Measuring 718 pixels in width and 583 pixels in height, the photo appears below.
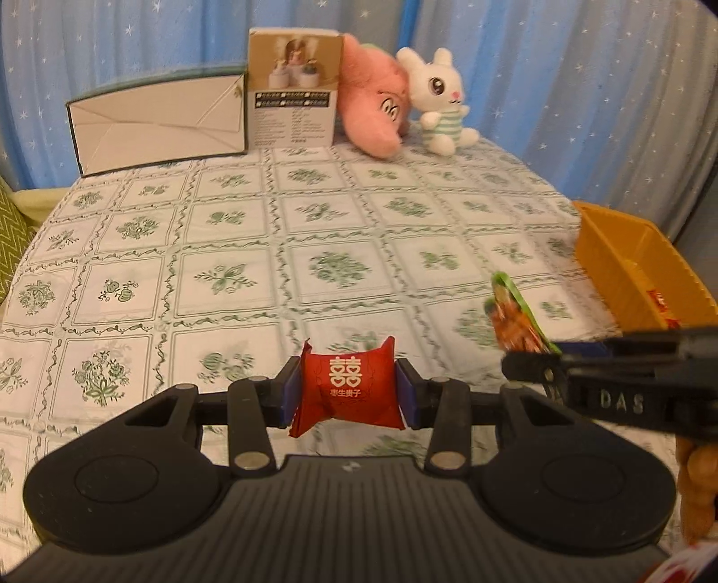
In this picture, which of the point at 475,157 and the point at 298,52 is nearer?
the point at 298,52

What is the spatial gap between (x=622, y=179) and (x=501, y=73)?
601mm

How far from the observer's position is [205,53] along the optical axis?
0.600 metres

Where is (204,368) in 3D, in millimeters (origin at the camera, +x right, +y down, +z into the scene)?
(-99, 58, 209)

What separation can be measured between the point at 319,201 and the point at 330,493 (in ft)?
1.118

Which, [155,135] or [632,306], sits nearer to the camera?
[632,306]

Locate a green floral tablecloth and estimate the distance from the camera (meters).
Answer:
(314, 224), 0.332 meters

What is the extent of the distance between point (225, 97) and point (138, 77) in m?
0.177

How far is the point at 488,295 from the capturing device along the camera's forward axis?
0.294m

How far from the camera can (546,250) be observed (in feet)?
1.194

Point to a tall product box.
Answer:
(294, 88)

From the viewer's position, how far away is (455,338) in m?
0.254

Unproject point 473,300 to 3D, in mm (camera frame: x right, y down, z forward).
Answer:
(109, 15, 286)

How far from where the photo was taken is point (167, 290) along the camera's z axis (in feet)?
0.825

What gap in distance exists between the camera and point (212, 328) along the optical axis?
23.3 cm

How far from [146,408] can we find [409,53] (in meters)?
0.554

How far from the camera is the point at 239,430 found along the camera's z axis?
0.071 m

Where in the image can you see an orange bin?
(628, 260)

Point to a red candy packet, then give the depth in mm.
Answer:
(348, 388), 135 mm

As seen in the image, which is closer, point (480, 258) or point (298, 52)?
point (480, 258)

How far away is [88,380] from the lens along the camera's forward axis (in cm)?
18.1

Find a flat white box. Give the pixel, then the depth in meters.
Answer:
(162,123), 0.371 meters

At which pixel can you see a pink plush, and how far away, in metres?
(373, 103), 0.459 metres
